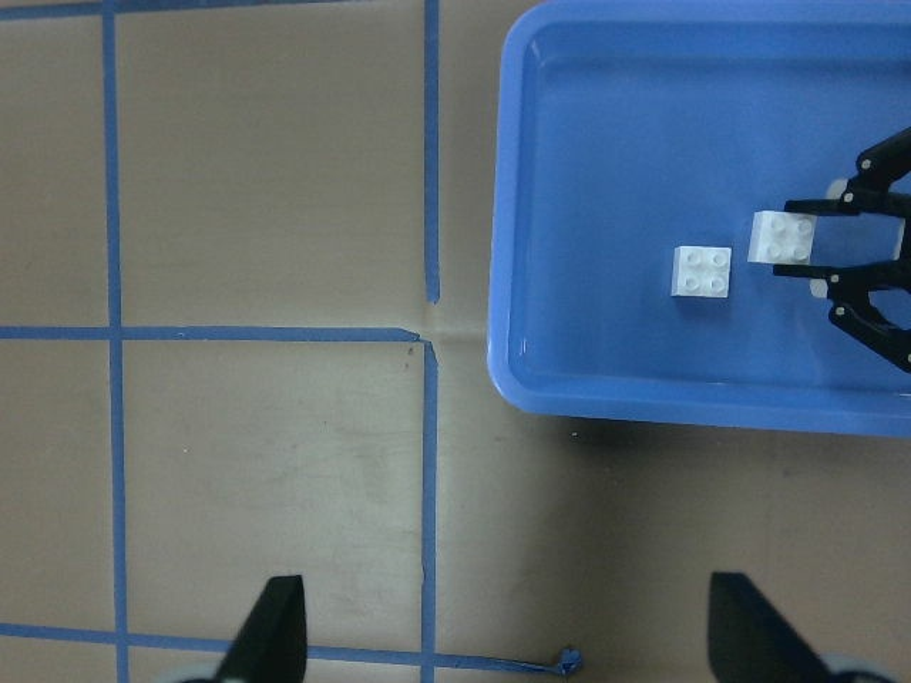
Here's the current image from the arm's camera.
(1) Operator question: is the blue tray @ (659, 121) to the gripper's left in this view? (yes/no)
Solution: No.
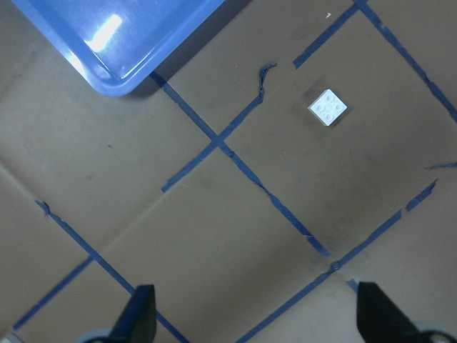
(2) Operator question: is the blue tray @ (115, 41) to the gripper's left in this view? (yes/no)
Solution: Yes.
